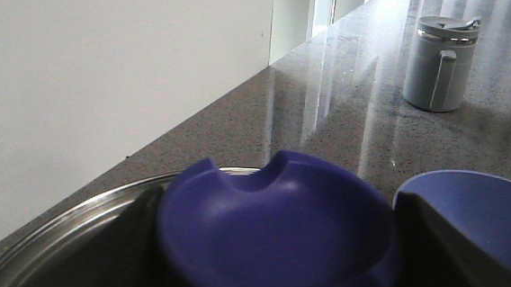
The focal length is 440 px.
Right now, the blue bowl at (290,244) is 16 millimetres from the gripper tips.
